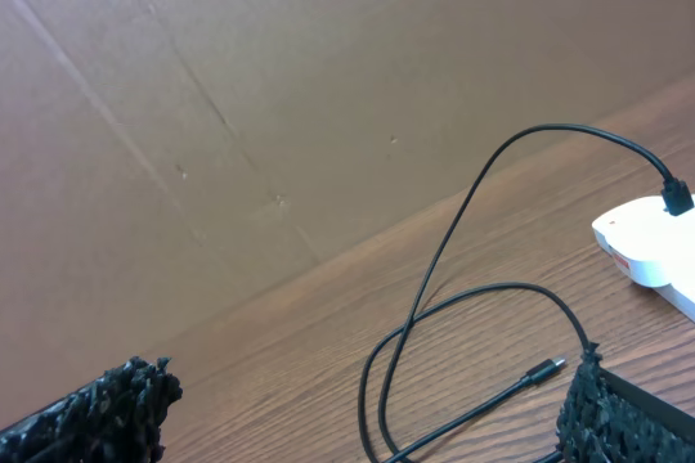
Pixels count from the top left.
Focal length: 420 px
quick check: the black plug located at (x=677, y=197) left or right of the tool tip Right
Quick check: fingertips to the black plug located at (x=677, y=197), along the approach axis, how far (cm)? 18.3 centimeters
